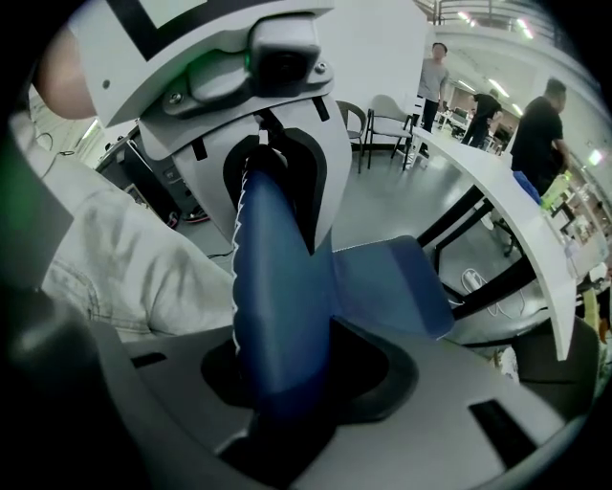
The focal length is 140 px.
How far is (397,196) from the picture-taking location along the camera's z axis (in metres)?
1.24

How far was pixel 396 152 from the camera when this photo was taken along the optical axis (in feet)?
5.44

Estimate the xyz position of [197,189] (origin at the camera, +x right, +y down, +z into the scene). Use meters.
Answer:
(-0.105, -0.053, 0.112)

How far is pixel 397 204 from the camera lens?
1.19 metres

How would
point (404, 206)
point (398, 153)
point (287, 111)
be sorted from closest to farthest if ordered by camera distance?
1. point (287, 111)
2. point (404, 206)
3. point (398, 153)

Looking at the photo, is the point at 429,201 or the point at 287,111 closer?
the point at 287,111

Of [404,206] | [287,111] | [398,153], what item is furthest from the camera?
[398,153]

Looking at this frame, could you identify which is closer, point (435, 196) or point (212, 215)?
point (212, 215)

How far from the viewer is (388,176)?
1408 mm

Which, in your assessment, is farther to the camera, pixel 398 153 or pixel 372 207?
pixel 398 153

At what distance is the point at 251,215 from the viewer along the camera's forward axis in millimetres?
94

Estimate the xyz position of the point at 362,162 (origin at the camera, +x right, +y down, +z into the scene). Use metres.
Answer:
(0.668, -1.026, 1.578)

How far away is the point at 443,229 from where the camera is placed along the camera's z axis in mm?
465

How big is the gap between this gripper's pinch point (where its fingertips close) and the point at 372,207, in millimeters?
1283

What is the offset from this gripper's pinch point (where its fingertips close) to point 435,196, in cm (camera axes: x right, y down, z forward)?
(138.1, -58.3, 112.0)

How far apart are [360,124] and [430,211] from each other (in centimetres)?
121.8

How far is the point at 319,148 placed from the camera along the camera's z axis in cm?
11.1

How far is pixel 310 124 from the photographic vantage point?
109 millimetres

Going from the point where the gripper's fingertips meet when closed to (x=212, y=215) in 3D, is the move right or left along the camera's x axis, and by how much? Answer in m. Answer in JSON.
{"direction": "left", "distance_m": 0.078}

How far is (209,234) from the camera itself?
1.12 metres

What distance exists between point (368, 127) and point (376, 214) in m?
1.04

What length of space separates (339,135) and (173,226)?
181.4 centimetres

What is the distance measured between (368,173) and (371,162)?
290 mm

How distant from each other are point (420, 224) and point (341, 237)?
726mm

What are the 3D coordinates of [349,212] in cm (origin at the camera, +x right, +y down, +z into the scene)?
(34.3, -27.4, 117.4)

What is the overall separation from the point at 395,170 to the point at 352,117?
2.597 feet
